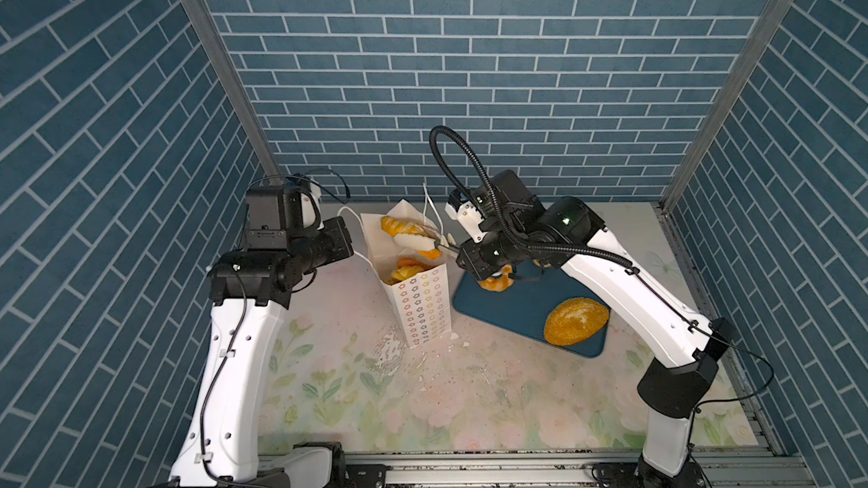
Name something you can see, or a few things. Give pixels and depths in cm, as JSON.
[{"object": "large sesame bread loaf", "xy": [573, 320], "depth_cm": 92.1}]
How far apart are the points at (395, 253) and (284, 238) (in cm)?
47.3
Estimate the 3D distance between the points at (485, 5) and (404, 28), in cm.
18.3
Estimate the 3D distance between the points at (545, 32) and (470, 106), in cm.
24.7
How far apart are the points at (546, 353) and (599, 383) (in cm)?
13.0
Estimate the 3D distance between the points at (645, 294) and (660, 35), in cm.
71.2
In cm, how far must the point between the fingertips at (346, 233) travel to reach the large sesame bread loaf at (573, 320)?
54.6
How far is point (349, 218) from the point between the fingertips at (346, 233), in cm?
4.7
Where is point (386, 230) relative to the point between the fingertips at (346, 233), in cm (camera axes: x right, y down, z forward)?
5.6, -0.8, 8.9
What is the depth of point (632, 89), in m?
0.993
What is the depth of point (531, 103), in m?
1.013
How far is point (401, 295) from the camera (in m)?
0.764
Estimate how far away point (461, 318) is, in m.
0.993
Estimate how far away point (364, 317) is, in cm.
99.6
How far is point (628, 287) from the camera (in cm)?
47.1
